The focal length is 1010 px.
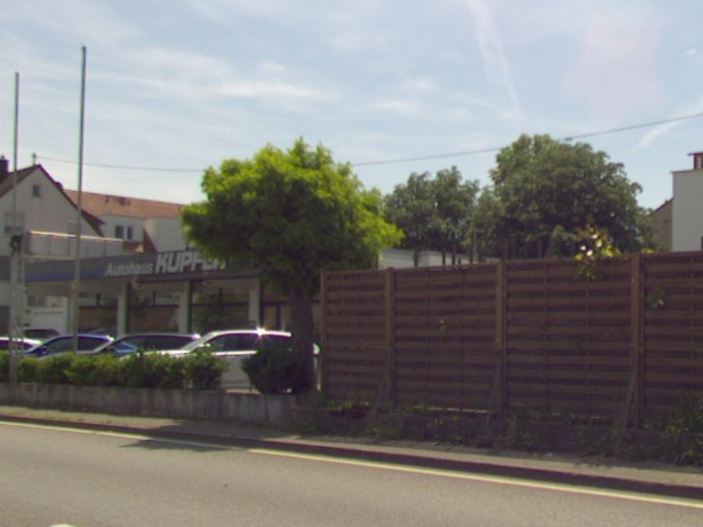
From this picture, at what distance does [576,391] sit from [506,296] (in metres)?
1.43

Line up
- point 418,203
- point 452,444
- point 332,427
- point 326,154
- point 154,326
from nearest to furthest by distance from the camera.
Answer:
point 452,444 → point 332,427 → point 326,154 → point 154,326 → point 418,203

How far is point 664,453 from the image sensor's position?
987 cm

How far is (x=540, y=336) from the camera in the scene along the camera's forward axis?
11425 mm

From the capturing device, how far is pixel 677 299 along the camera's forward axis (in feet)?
33.4

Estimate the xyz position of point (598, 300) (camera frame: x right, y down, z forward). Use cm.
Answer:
(273, 40, 1090)

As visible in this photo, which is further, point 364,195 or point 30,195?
point 30,195

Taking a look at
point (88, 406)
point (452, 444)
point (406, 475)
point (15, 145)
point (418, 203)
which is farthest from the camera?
point (418, 203)

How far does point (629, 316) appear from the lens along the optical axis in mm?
10590

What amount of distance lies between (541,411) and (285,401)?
4.50m

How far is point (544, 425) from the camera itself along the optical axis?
36.2 feet

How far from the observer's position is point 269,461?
11.7 metres

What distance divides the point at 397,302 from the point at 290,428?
2374mm

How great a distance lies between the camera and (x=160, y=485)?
33.3 ft

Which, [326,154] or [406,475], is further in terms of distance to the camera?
[326,154]

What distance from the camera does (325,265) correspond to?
15.7 m

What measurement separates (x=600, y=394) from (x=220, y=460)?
14.7 feet

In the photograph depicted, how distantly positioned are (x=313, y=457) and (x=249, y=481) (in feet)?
6.19

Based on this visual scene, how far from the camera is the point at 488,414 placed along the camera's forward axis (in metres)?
11.9

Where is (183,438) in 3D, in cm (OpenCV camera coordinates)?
(-229, 237, 1431)

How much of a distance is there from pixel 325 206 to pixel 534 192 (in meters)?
39.2

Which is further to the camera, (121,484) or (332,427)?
(332,427)

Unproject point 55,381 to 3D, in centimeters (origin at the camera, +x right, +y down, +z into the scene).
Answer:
(-574, 228, 2058)
